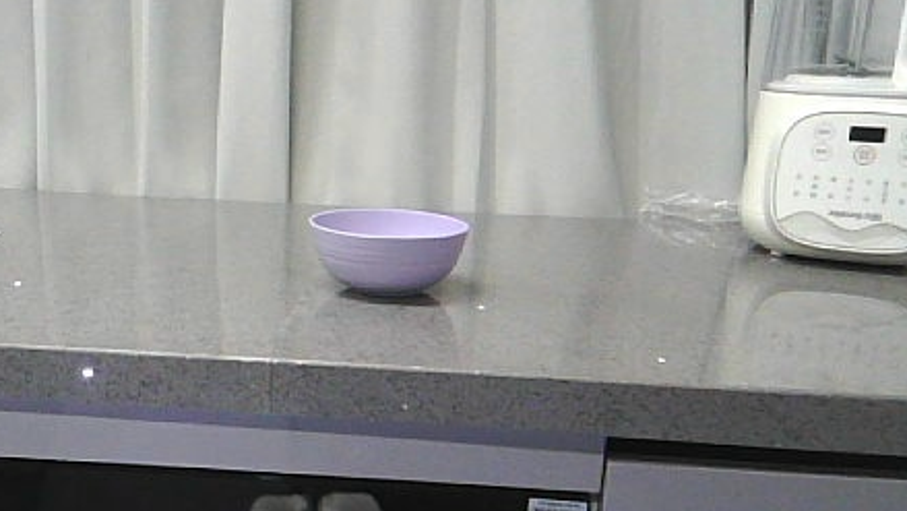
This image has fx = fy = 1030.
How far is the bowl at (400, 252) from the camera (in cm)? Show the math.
True span: about 11.3 cm
Edges: (319, 252), (459, 252)
Span in pixels = 459 - 319 = 140 px
Depth = focal length * true span / span in pixels = 1030 * 11.3 / 140 = 83.1 cm
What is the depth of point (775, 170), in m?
1.021
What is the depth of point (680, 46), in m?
1.238
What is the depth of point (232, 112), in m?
1.274
